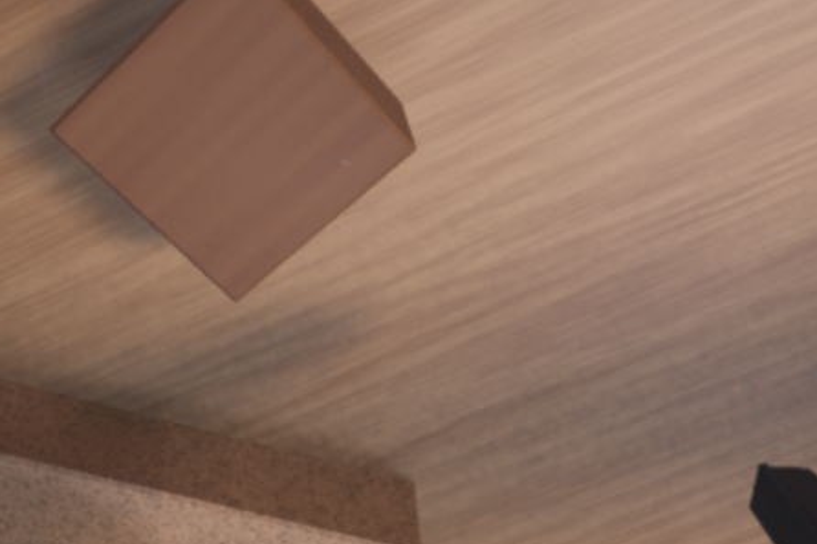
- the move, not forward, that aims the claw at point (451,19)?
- 23 mm right and 49 mm up to line up with point (451,19).
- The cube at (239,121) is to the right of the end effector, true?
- no
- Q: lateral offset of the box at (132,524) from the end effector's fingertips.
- 42 mm left, more or less.
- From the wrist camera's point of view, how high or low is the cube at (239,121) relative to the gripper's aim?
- Around 38 mm up, I think.
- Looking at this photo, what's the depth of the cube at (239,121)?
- Estimated at 98 mm.
